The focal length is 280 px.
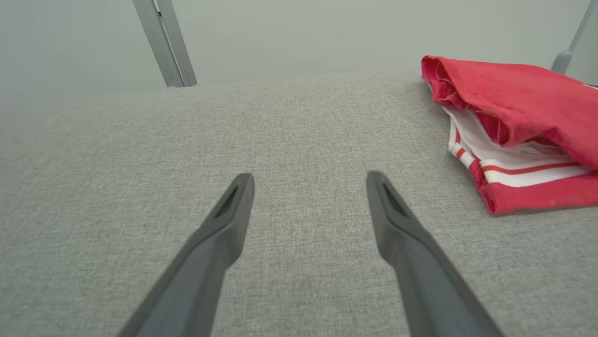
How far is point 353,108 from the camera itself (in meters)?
0.27

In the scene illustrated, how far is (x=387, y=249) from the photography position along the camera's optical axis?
0.09 m

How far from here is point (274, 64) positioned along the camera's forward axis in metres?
0.66

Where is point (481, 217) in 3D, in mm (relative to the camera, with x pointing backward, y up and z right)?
(-165, -29, 108)

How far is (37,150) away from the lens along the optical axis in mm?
248

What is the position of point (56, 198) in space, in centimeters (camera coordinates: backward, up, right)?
(-19.5, -2.1, -17.3)

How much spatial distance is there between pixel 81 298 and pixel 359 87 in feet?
0.95

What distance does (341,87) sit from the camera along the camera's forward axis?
0.31 meters

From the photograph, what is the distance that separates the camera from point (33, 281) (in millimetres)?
149

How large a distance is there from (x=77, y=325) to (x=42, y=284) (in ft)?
0.12

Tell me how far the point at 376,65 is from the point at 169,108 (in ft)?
1.74

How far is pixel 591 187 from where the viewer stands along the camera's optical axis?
16.7 cm

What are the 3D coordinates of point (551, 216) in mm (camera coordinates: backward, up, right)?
(-163, -29, 150)

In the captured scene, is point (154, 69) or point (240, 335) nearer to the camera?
point (240, 335)

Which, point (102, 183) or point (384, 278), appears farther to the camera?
point (102, 183)

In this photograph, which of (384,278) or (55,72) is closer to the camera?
(384,278)

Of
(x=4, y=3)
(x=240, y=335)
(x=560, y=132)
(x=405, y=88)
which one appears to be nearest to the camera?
(x=240, y=335)

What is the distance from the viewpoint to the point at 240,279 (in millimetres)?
144

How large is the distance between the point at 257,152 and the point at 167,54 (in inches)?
21.45

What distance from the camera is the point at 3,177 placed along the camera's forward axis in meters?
0.22

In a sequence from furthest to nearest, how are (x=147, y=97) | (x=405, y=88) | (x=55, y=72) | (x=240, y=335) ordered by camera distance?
(x=55, y=72)
(x=147, y=97)
(x=405, y=88)
(x=240, y=335)

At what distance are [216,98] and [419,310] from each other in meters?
0.30

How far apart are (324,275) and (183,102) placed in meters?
0.25
